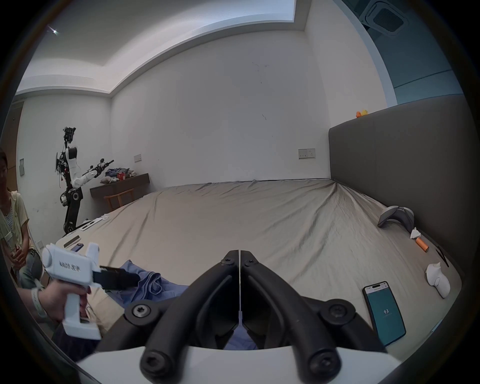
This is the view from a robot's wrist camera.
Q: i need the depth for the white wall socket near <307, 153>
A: Around 127.8 centimetres.
